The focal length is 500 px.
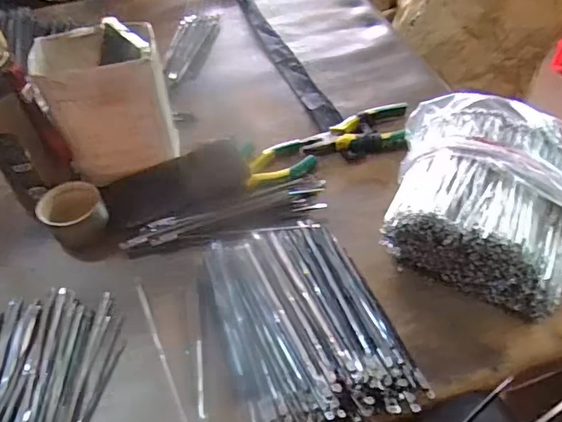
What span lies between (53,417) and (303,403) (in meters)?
0.208

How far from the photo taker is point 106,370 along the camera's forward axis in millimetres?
453

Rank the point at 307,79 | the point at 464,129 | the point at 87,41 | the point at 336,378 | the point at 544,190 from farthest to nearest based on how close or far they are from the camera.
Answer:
the point at 307,79 → the point at 87,41 → the point at 464,129 → the point at 544,190 → the point at 336,378

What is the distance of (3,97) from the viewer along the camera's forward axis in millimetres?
481

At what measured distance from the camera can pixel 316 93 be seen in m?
0.717

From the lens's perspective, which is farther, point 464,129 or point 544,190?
point 464,129

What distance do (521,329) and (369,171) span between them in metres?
0.237

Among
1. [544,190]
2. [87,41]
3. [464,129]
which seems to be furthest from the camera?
[87,41]

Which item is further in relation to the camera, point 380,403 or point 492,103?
point 492,103

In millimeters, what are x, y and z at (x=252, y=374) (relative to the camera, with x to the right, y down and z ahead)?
(-24, 142, 429)

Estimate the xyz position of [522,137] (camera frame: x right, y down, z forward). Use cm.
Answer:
(25.1, -7.6, 51.0)

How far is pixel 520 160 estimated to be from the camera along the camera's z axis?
485 mm

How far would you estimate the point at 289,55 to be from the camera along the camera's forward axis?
0.779 metres

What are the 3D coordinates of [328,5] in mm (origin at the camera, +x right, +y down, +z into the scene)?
(85, -365, 878)

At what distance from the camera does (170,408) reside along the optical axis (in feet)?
1.417

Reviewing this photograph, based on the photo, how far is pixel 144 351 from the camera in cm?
46.5

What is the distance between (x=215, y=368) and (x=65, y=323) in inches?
6.06

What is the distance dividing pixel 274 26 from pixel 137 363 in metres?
0.600

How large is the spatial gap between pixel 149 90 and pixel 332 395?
35.2 cm

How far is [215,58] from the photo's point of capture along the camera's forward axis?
2.594 ft

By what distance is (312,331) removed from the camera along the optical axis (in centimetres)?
43.2

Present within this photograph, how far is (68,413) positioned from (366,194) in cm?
36.7
